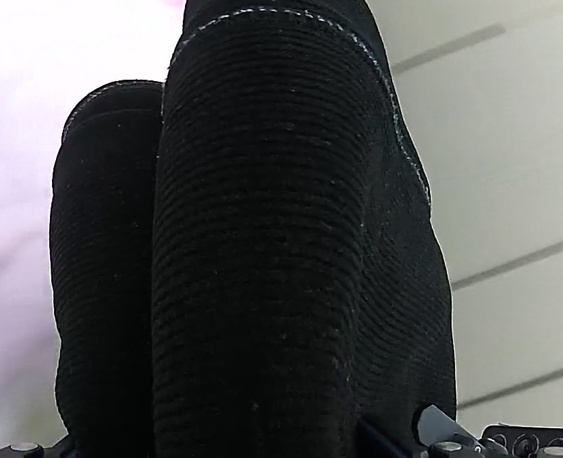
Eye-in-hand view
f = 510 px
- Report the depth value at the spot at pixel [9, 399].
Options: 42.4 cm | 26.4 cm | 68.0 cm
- 26.4 cm
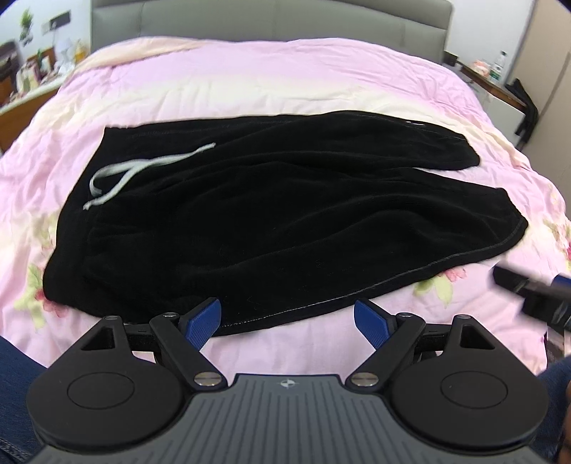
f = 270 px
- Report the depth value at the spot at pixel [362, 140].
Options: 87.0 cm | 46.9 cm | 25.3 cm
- 46.9 cm
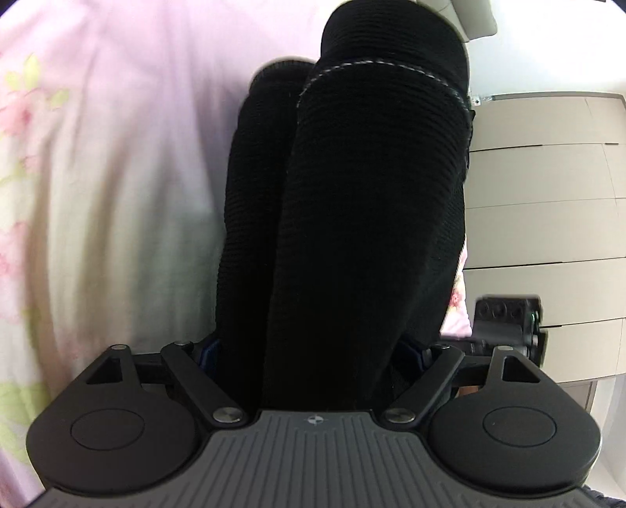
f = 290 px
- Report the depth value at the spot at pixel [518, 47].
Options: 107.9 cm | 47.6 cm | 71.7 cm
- 107.9 cm
